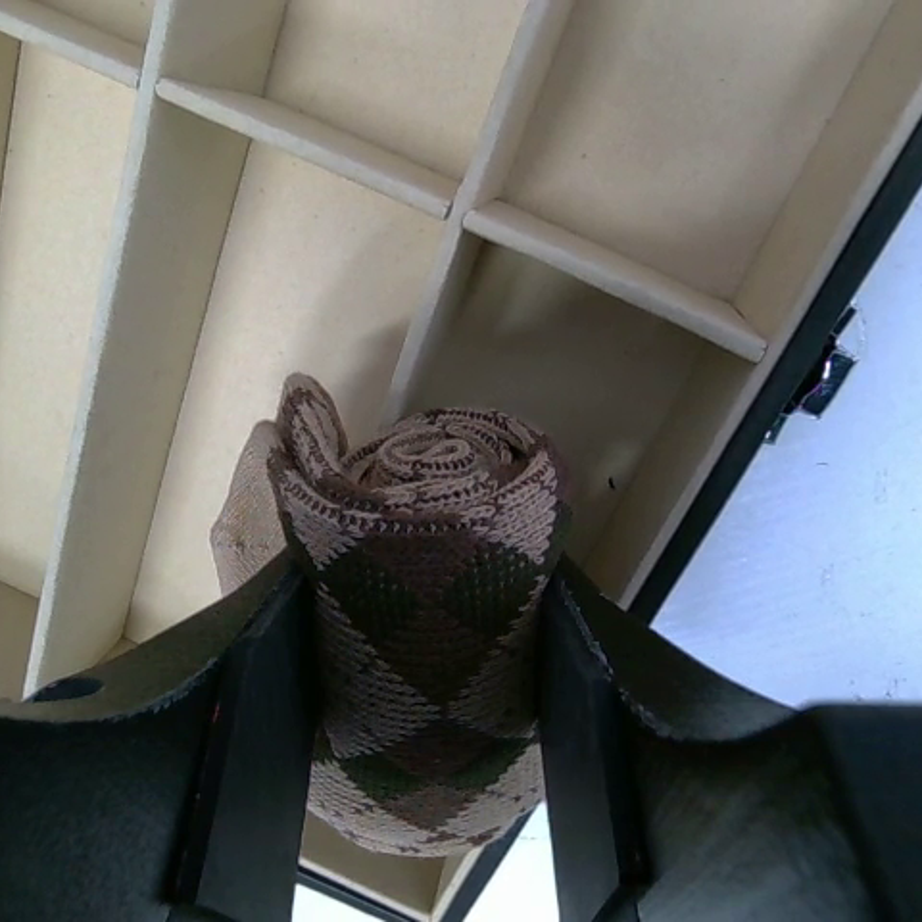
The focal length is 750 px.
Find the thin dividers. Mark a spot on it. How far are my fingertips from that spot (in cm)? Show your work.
Where the fingertips would meet: pixel (435, 555), depth ≈ 14.9 cm
Thin dividers: pixel (611, 267), depth ≈ 13.0 cm
Forward = object depth - fingertip depth = 13.0 - 14.9 = -1.9 cm
Right of the fingertips ≈ 3.1 cm
Down from the fingertips ≈ -5.2 cm
Straight-line distance = √(forward² + right² + down²) = √((-1.9)² + 3.1² + (-5.2)²) = 6.3 cm
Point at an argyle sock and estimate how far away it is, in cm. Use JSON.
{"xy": [429, 483], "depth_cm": 11.8}
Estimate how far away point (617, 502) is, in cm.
18.7
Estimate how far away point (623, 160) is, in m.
0.159
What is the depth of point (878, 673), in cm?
19.8
